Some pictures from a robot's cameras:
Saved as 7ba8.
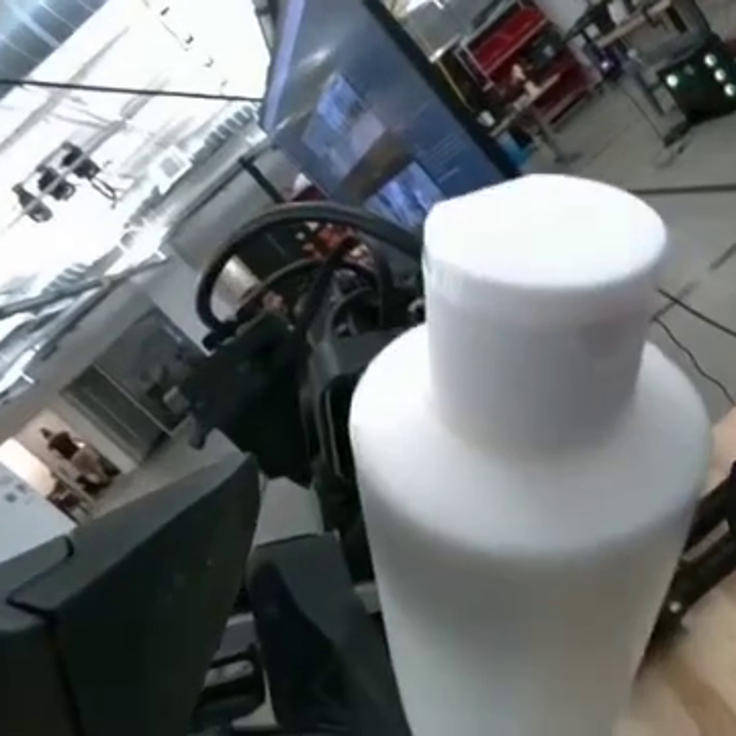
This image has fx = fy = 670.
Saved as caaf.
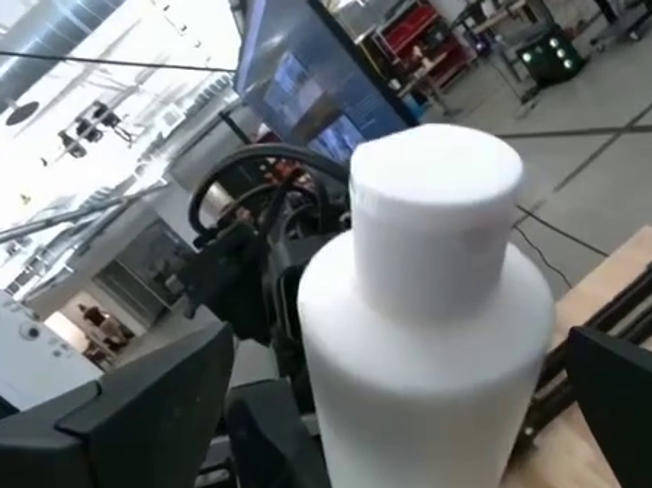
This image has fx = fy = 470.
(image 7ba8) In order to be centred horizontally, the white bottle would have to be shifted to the left.
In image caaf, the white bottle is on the right.
